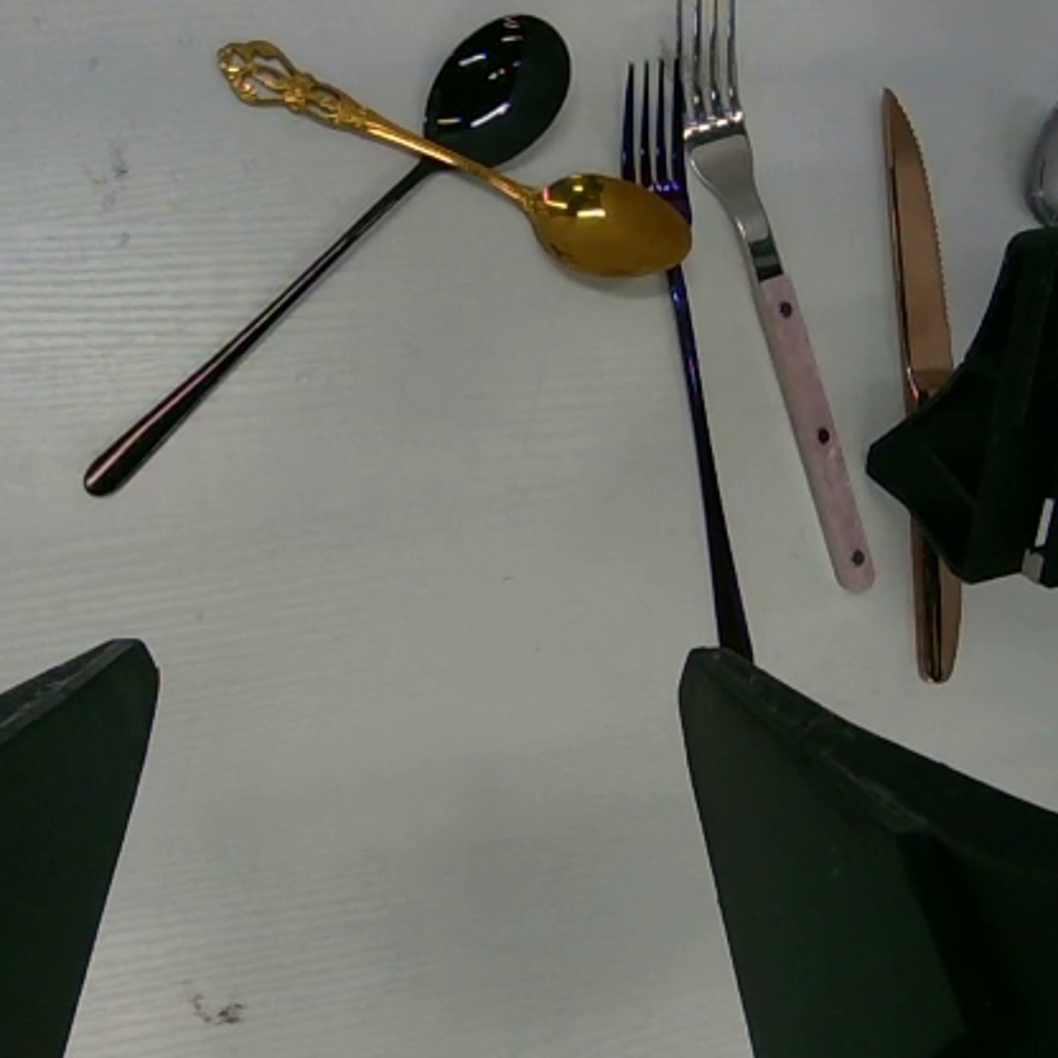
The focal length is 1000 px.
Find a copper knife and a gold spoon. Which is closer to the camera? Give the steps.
Copper knife: pixel (916, 263), depth ≈ 35.8 cm
Gold spoon: pixel (601, 225), depth ≈ 32.3 cm
Comparison: 32.3 < 35.8
Answer: gold spoon
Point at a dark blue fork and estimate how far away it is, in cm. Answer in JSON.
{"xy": [657, 169], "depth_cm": 33.8}
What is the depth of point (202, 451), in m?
0.317
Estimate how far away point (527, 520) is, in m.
0.337
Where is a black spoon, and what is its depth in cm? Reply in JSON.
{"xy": [499, 90], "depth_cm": 31.4}
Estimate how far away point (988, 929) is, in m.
0.066
